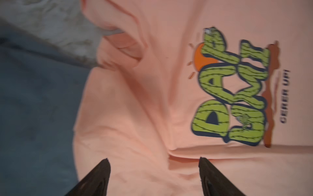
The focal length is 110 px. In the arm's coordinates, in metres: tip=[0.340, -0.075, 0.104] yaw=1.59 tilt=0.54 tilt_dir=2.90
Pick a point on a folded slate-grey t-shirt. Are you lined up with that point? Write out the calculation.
Folded slate-grey t-shirt: at (34, 102)
Going straight down, the gripper lands at: (145, 138)
Error right in the image ≈ -0.147 m
Error up in the image ≈ 0.056 m
Image right, in the arm's axes = (cos(yaw), sin(yaw)) = (cos(1.59), sin(1.59)) = (-0.019, 1.000)
Image up, in the arm's axes = (-sin(yaw), cos(yaw)) = (-1.000, -0.019)
Move = error right × image right + error up × image up = -0.147 × (-0.019, 1.000) + 0.056 × (-1.000, -0.019) = (-0.053, -0.148) m
Goal = tip + move = (0.340, -0.075) + (-0.053, -0.148) = (0.287, -0.223) m
Distance to move = √((-0.053)² + (-0.148)²) = 0.157 m
Lined up (within 0.02 m)? 0.157 ≥ 0.02, so no
